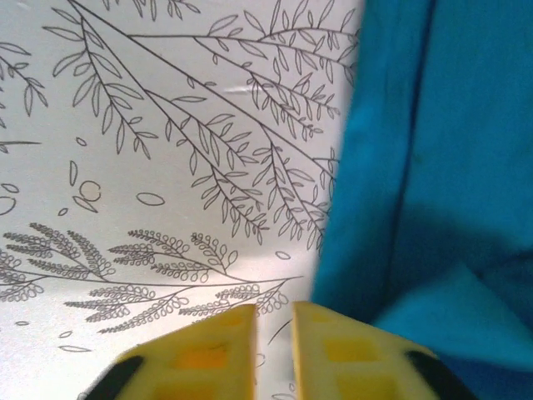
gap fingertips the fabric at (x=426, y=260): 6 centimeters
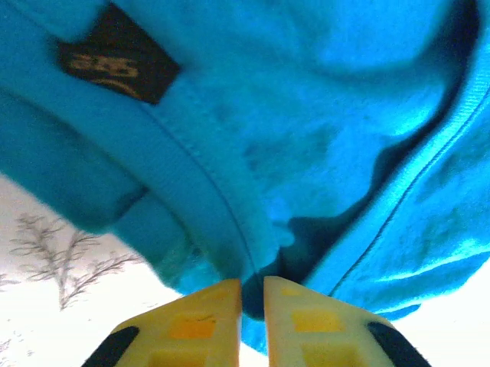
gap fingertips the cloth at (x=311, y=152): 5 centimeters
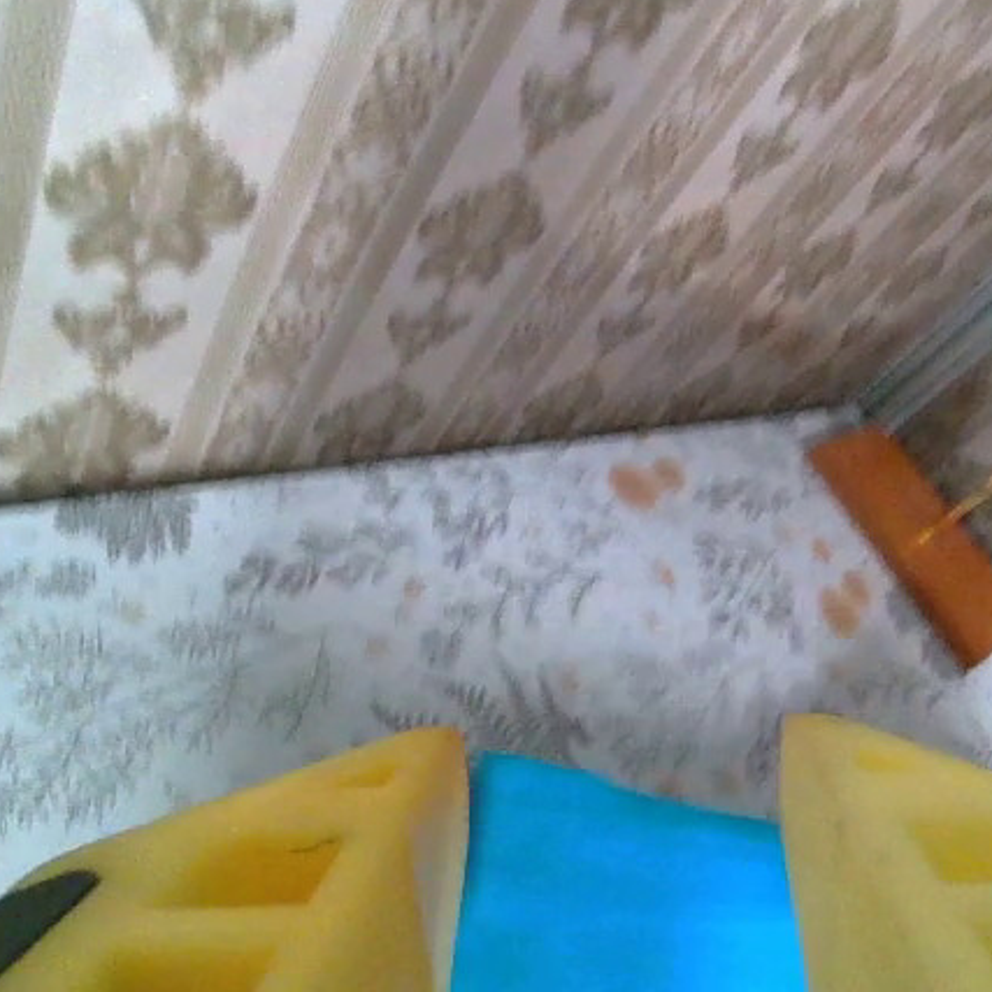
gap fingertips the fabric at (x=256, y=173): 29 centimeters
